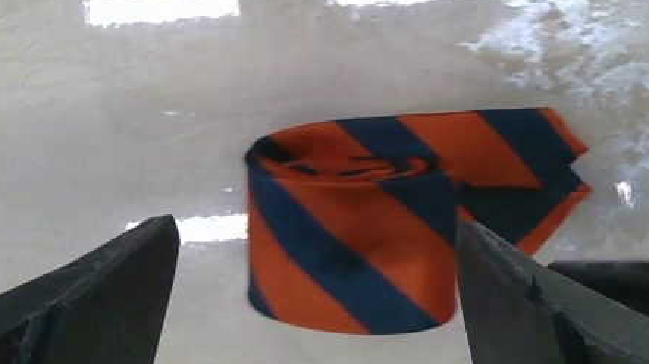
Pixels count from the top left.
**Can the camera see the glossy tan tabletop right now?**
yes

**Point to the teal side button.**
teal side button not found

